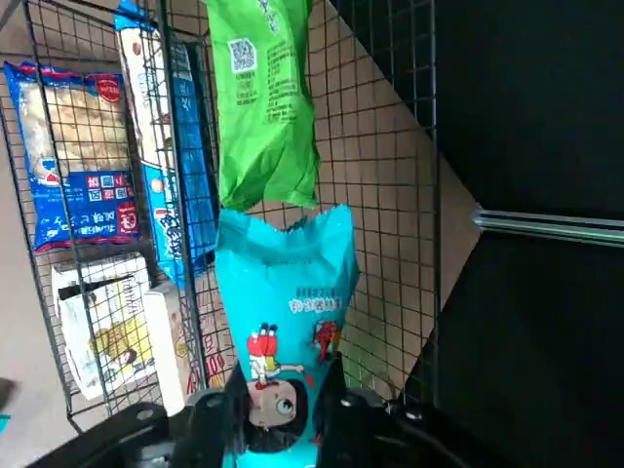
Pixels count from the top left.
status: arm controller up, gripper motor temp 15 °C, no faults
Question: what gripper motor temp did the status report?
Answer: 15 °C

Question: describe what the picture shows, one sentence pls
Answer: A dark gripper holds a teal bag with cartoon art near black wire baskets containing a green packet, blue packages and white boxes.

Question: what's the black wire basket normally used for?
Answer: It's used for holding and displaying or storing items.

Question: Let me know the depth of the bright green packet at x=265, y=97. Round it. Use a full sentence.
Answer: The z-distance from the camera to the bright green packet at x=265, y=97 is 18 cm.

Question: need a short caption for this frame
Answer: Gripper holding a teal snack bag over wire baskets

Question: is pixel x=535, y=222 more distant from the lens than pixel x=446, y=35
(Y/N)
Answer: Y

